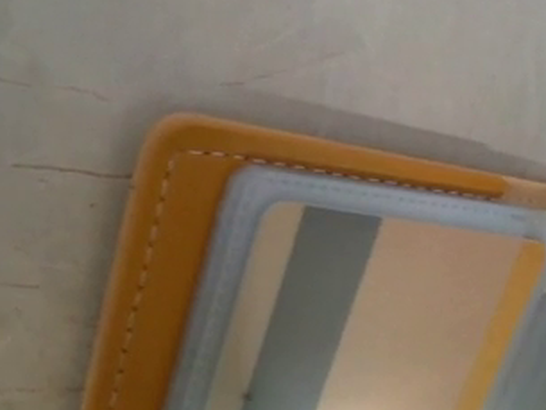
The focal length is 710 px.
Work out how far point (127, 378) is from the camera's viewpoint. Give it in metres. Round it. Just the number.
0.09
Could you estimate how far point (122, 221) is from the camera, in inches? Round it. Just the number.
3
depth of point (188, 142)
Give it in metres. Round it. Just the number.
0.08
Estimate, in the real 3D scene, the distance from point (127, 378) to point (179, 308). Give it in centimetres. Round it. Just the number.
1
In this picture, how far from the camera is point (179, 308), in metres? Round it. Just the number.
0.09
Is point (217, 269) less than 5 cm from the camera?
No.
